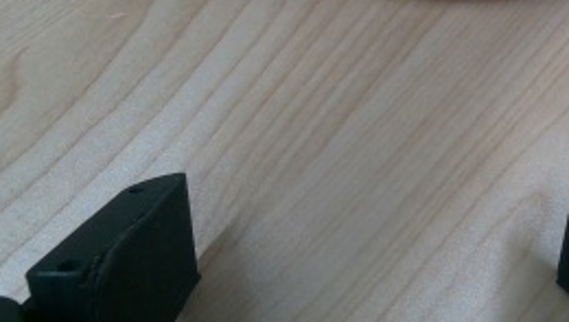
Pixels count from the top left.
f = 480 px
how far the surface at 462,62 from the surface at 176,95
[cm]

The distance is about 8.0 cm.

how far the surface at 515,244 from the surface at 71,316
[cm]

The distance is about 9.0 cm.

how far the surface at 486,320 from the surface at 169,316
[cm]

The distance is about 6.5 cm.

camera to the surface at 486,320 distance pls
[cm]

Depth: 9.6 cm.

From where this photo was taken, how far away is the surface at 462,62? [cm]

13.1 cm or so.

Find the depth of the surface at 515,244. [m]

Looks like 0.103 m.

